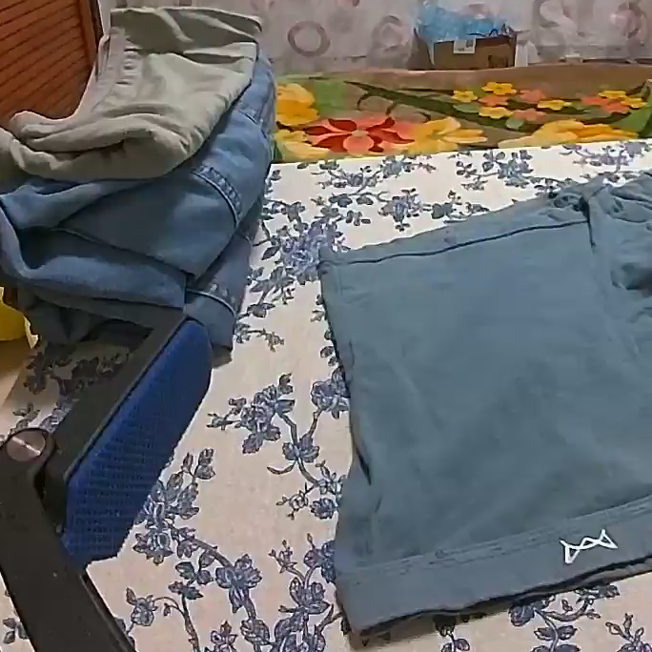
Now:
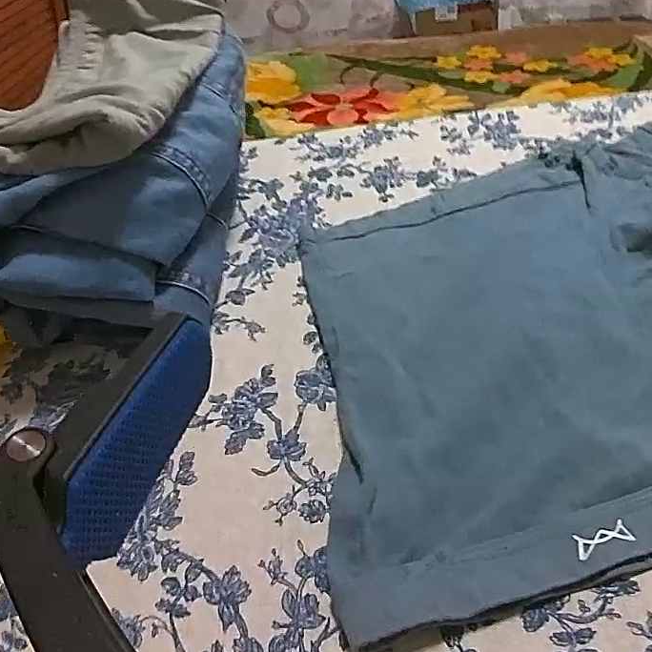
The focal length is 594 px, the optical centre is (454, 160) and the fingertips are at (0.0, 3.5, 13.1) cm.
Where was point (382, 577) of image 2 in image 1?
[385, 570]
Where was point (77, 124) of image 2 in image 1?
[122, 139]
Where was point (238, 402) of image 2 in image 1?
[257, 406]
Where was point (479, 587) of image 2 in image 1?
[476, 583]
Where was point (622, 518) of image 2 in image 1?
[607, 528]
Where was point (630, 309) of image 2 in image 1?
[626, 342]
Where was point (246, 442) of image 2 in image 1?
[263, 443]
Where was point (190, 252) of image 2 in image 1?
[218, 265]
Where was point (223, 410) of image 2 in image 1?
[242, 413]
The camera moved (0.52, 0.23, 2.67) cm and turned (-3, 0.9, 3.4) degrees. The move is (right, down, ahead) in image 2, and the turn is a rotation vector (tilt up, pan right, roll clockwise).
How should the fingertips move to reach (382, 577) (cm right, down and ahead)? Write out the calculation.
In image 1: (385, 570)
Lens distortion: significant, but it mostly cancels in the depth
Without the rotation = (385, 570) rotated by (3, -0.9, -3.4) degrees = (401, 530)
Parallax in y = 530 - 577 = -47 px
Pixels from centre = 530 - 160 = 370 px
Depth = (focal length × move down - pixels from centre × move ahead) / parallax = (594 × 0.23 - 370 × 2.67) / (-47) = (136.62 - 987.9) / (-47) = -851.28 / (-47) = 18.1 cm
Right of the camera ≈ -2.7 cm
Down from the camera ≈ 15.7 cm
Offset = (right, down, depth) - fingertips = (-2.7, 15.7, 18.1) - (0.0, 3.5, 13.1) = (-2.7, 12.2, 5.0) cm
Would closing now pinch that exact spot? no
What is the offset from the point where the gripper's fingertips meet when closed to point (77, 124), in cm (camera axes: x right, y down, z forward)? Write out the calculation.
In image 1: (122, 139)
Lens distortion: too large to triangulate
Depth by eye ≈ 26.2 cm
Right of the camera ≈ -19.5 cm
Down from the camera ≈ -1.9 cm
Offset = (right, down, depth) - fingertips = (-19.5, -1.9, 26.2) - (0.0, 3.5, 13.1) = (-19.5, -5.4, 13.1) cm
Would closing now pinch that exact spot? no
